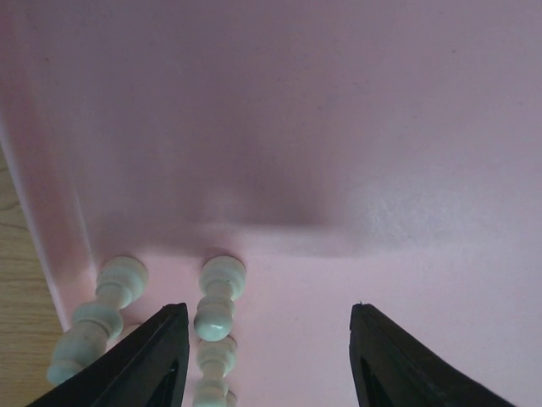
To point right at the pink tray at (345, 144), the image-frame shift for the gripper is up.
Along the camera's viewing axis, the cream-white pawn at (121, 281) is 11.0 centimetres out.
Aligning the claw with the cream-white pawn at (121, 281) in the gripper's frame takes 5.0 centimetres to the left and 0.2 centimetres up.
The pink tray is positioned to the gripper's right.
